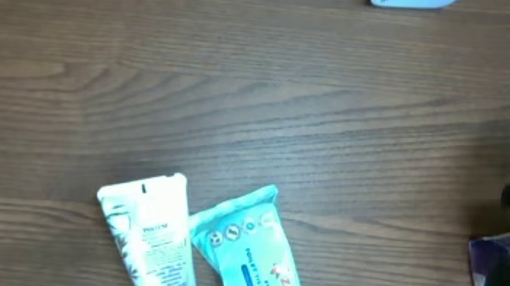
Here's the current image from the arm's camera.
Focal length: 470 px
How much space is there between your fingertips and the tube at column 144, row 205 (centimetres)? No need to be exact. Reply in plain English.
I estimate 30 centimetres.
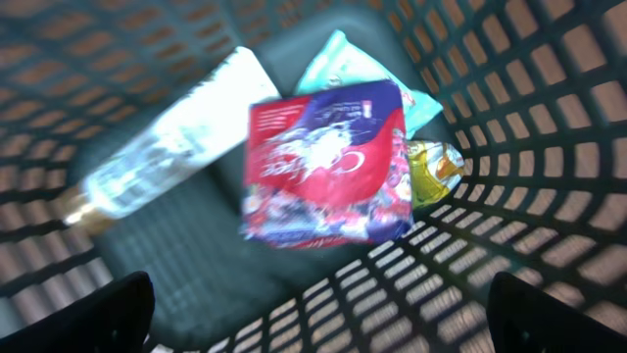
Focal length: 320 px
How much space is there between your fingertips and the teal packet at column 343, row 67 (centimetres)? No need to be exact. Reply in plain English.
I estimate 26 centimetres.
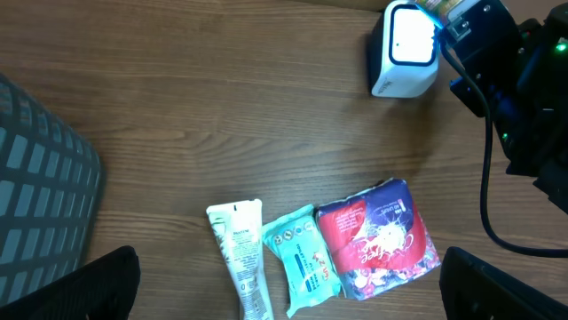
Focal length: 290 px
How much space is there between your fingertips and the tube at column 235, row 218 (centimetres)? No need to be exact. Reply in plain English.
I estimate 30 centimetres.
